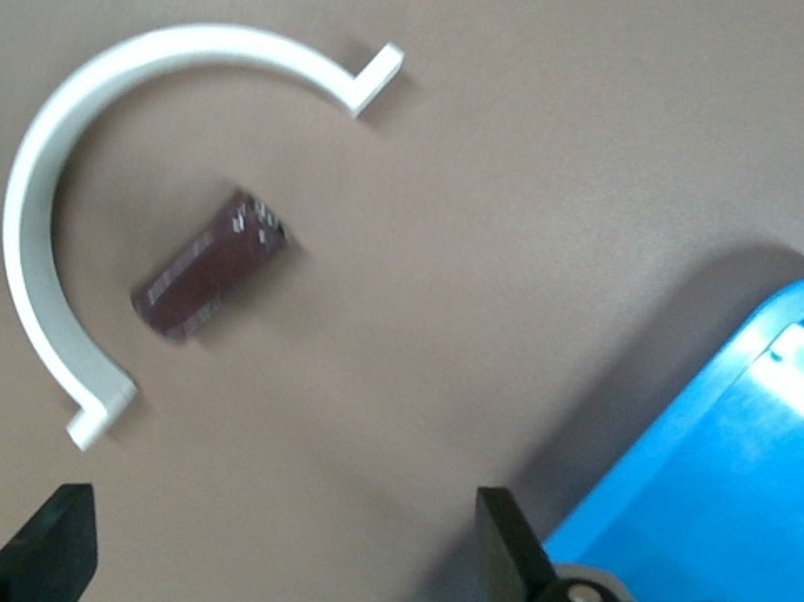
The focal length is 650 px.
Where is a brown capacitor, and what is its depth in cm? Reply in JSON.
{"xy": [244, 235], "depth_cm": 24.0}
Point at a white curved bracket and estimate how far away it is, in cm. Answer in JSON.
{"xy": [77, 362], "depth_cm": 26.4}
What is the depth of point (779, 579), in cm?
28.0
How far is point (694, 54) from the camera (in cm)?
24.4
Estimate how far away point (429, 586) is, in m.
0.29
